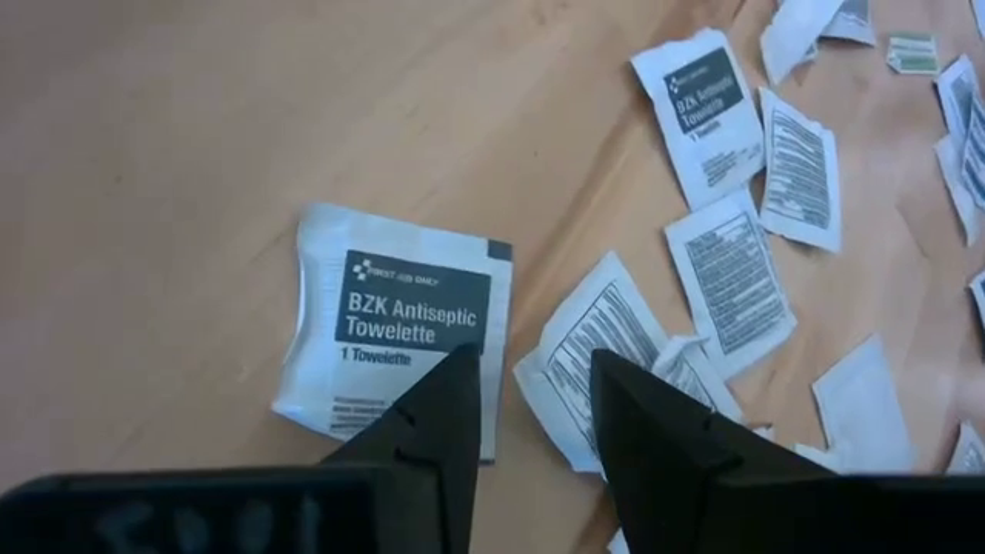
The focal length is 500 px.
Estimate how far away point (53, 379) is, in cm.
8.7
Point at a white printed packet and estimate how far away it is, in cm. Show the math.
Pixel: (405, 282)
Edge pixels: (299, 317), (503, 346)
Size in pixels = sqrt((503 - 299)**2 + (346 - 317)**2) = 206 px
True size ~ 5.0 cm
Distance = focal length * true size / size in pixels = 500 * 5.0 / 206 = 12.1 cm
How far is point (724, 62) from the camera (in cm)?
17.8
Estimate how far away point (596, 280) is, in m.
0.146
